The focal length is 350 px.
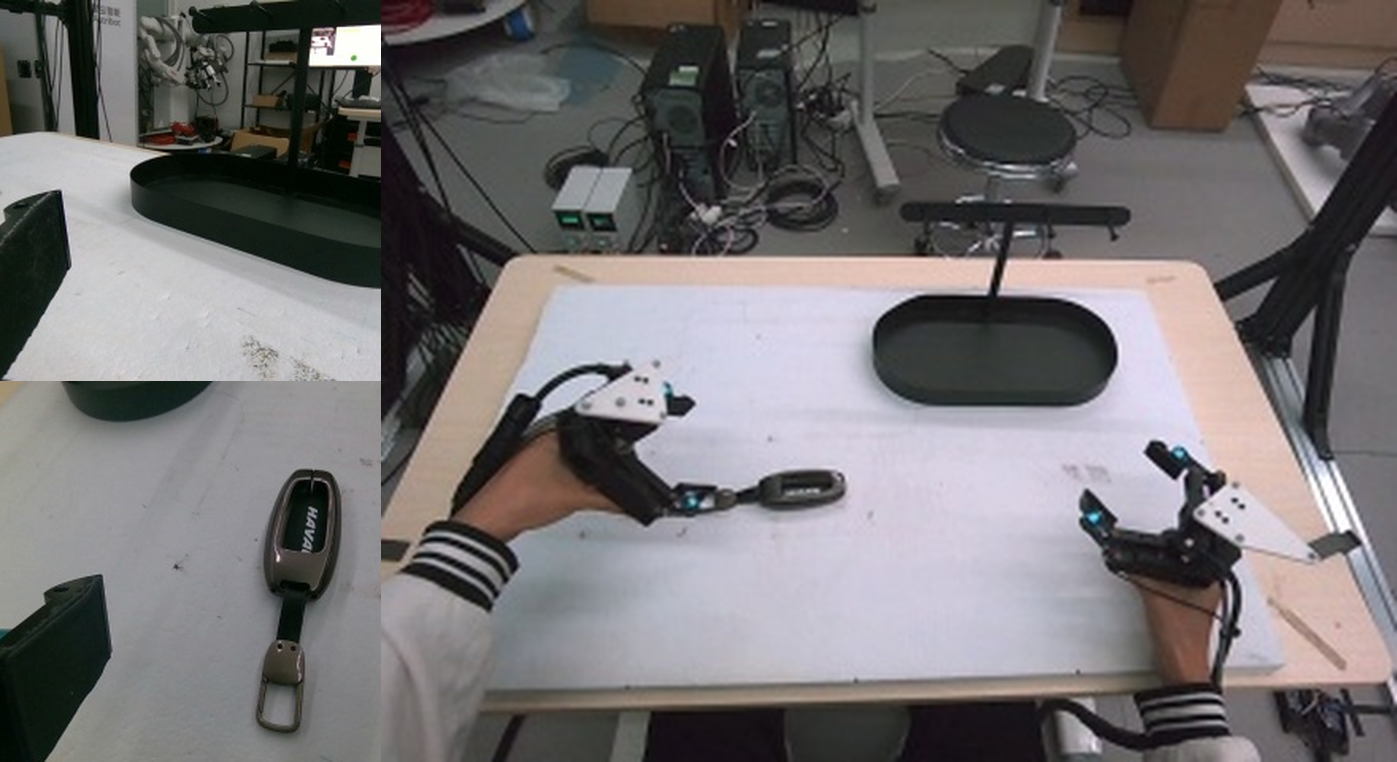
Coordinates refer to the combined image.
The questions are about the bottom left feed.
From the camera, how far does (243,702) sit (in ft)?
0.566

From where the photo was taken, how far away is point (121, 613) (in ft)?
0.705

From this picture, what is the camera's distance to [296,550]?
7.33 inches

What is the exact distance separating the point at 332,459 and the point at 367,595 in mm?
106

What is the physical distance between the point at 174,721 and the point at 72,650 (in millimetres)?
116

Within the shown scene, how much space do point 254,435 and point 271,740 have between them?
0.690 ft

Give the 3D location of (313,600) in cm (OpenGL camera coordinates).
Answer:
(6.9, -1.7, -18.7)

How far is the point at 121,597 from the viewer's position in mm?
220

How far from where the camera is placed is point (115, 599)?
0.221 meters

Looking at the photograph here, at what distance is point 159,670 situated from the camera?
19.2cm

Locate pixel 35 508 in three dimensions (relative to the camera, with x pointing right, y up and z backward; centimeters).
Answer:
(-11.5, 4.7, -27.6)

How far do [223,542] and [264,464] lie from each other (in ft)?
0.231

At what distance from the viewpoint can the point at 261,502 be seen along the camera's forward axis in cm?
22.9

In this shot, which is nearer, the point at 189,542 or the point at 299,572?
the point at 299,572

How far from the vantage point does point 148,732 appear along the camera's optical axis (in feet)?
0.585

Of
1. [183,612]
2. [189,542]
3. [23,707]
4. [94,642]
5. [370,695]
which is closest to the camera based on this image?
[23,707]

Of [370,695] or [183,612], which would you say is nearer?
[370,695]
